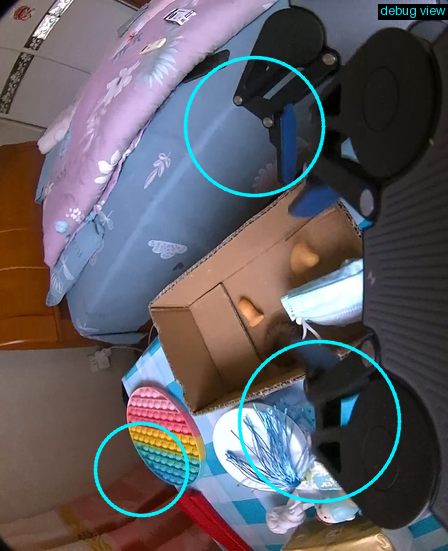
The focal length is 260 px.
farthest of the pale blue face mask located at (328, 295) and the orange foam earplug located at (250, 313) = orange foam earplug
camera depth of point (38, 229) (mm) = 1060
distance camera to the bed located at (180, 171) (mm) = 575
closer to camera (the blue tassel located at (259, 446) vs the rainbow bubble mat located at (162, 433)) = blue tassel
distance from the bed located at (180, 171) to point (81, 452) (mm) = 1101
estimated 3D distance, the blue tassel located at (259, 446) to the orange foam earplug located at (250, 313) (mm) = 144
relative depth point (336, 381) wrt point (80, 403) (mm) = -813
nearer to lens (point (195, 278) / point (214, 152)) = point (195, 278)
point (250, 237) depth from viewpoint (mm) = 239
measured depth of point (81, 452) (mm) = 733
